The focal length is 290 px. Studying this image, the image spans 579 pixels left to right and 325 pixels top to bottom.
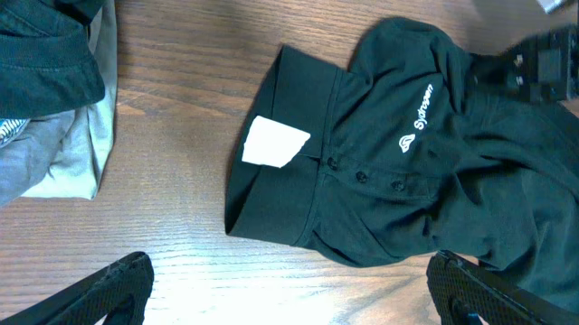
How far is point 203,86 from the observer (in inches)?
11.36

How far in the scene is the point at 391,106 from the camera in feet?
1.101

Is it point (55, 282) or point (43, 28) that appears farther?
point (55, 282)

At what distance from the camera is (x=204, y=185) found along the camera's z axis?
11.14 inches

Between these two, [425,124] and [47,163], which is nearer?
[47,163]

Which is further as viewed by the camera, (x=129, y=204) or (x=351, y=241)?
(x=351, y=241)

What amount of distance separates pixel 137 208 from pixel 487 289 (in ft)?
0.894

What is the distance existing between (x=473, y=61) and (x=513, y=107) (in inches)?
3.10

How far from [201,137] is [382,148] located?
0.633 ft

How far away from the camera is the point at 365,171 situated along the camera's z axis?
1.043 ft

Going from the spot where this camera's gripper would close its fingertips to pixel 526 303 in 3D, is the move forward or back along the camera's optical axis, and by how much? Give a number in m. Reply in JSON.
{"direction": "back", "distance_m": 0.035}

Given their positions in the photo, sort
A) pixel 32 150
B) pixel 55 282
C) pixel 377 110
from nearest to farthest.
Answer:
pixel 32 150 → pixel 55 282 → pixel 377 110

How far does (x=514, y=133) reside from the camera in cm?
36.3

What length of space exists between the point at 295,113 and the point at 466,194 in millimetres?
217

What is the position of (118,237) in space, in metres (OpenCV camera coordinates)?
(-0.155, 0.068, 0.262)

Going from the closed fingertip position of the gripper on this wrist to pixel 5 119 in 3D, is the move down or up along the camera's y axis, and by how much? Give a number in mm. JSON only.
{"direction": "up", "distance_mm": 60}

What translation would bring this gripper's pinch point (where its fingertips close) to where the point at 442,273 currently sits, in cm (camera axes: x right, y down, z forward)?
(4.7, 0.0, -0.7)

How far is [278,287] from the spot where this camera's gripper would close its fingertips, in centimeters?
22.0

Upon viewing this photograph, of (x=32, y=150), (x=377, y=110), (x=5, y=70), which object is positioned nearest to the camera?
(x=5, y=70)

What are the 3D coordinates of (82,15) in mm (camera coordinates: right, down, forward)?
(-144, -102, 201)

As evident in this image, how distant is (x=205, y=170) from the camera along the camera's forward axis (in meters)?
0.284

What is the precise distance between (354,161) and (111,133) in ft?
0.771

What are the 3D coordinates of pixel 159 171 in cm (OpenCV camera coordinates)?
(-12.3, 0.9, 27.4)

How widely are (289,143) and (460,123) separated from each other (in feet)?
0.699

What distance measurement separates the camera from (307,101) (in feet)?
1.017

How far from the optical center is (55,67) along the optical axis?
0.187 m

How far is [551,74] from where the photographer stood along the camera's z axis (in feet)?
0.859
